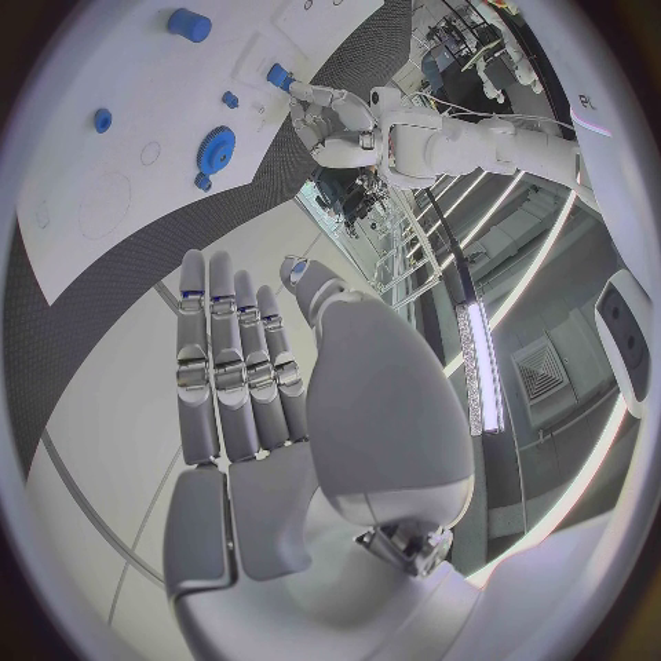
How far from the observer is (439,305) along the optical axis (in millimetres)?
2126

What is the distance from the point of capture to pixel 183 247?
29.4cm

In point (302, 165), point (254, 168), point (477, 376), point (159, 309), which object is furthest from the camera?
point (159, 309)

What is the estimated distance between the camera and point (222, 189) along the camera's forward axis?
0.28m

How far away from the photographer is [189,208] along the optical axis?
0.24m

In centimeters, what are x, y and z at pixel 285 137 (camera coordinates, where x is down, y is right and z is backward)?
(-33.0, -8.1, -31.0)

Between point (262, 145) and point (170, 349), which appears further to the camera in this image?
point (170, 349)

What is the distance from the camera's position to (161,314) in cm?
85.1

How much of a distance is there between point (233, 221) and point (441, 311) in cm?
238.4

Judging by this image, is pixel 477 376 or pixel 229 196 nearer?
pixel 229 196

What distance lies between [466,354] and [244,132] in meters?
0.70

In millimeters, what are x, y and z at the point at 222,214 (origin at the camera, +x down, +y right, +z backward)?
(-207, -227, -348)

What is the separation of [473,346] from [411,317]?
155.9cm

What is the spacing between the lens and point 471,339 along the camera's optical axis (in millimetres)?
478

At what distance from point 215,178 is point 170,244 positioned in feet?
0.40

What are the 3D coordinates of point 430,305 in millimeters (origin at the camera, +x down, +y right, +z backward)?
(-256, 1391, -2180)

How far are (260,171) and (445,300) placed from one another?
8.047 feet

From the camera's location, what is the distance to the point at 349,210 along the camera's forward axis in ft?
5.45

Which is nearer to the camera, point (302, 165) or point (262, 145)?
point (262, 145)

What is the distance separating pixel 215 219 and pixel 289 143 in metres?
0.22

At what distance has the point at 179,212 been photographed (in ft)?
0.72

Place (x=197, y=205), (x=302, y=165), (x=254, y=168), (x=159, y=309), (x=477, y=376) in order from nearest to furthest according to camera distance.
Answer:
(x=197, y=205), (x=254, y=168), (x=477, y=376), (x=302, y=165), (x=159, y=309)

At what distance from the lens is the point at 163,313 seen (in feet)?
2.82
